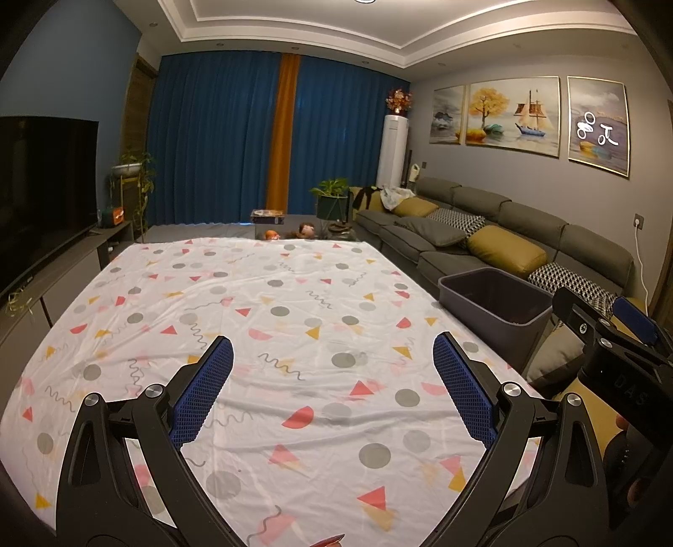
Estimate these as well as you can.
[request] Pick the nearer of the surface at (x=365, y=340) and the surface at (x=165, y=109).
[reply] The surface at (x=365, y=340).
[request] Pick the farther one: the surface at (x=147, y=327) or the surface at (x=530, y=264).
[reply] The surface at (x=530, y=264).
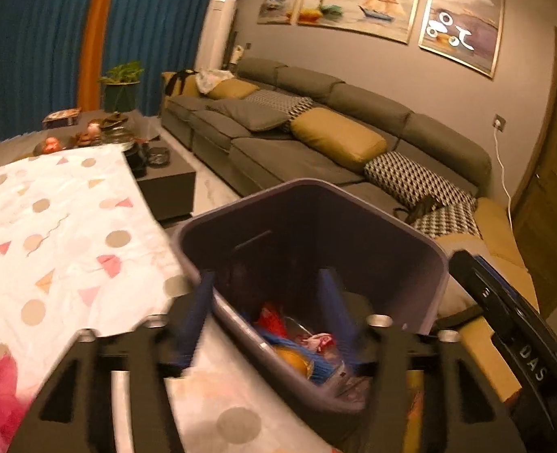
[request] Pick the nearer of the surface at (x=187, y=16) and the surface at (x=241, y=153).
[reply] The surface at (x=241, y=153).
[request] Pick the farther one: the surface at (x=78, y=275) or the surface at (x=244, y=300).
[reply] The surface at (x=244, y=300).
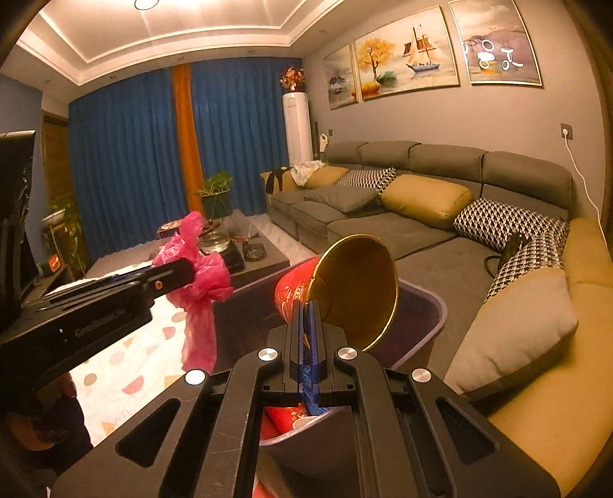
[request] Pick the nearer of the surface at (x=361, y=181) and the surface at (x=235, y=258).
[reply] The surface at (x=235, y=258).
[request] Pick the farther one: the surface at (x=320, y=226) or the surface at (x=494, y=236).
[reply] The surface at (x=320, y=226).
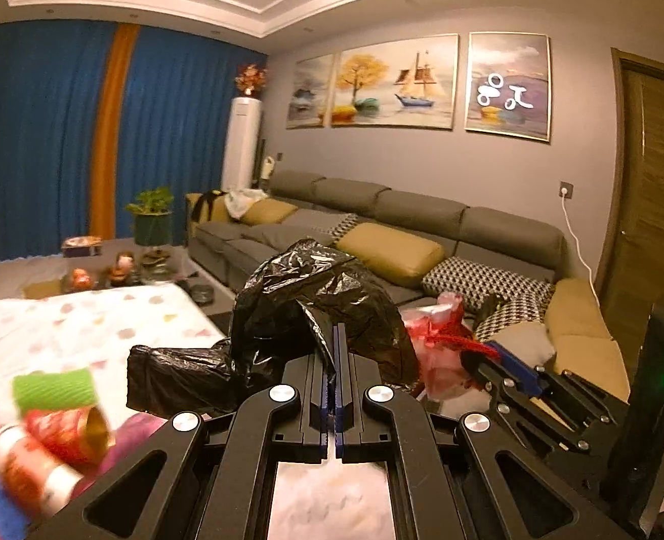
[request] Pick the nearer of the surface at (x=309, y=369) and the surface at (x=368, y=188).
[reply] The surface at (x=309, y=369).
[request] Pick the farther one: the surface at (x=132, y=315) or the surface at (x=403, y=181).
[reply] The surface at (x=403, y=181).
